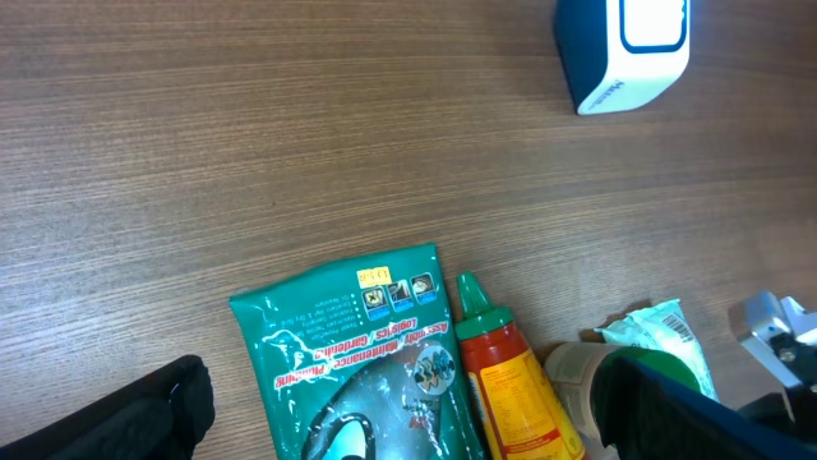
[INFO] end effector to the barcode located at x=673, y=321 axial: 21.3 cm
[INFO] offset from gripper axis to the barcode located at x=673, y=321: Right 22.7 cm and down 15.3 cm
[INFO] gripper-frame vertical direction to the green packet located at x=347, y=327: Down
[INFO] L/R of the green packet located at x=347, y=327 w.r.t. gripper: Left
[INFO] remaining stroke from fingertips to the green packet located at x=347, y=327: 13.8 cm
